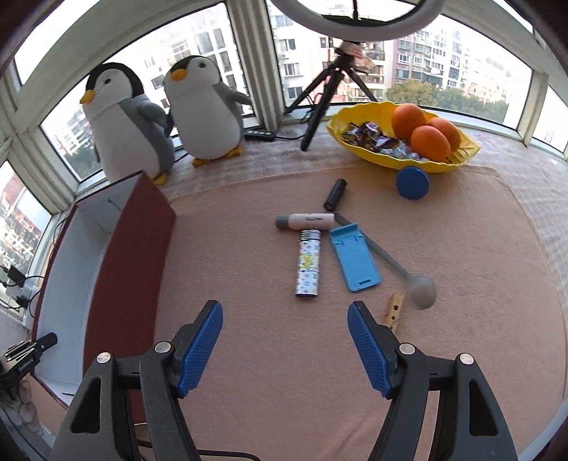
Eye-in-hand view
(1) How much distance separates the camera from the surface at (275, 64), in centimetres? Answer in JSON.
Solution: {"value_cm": 33.9}
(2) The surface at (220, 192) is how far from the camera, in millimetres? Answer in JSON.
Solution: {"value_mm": 342}
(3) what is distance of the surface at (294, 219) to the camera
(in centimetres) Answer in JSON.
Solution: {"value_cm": 26.6}
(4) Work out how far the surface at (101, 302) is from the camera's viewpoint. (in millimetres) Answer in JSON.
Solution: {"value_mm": 151}
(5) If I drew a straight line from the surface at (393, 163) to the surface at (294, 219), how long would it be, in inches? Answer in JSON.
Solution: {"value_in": 6.4}
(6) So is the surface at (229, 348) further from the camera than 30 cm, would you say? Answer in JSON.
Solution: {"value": false}
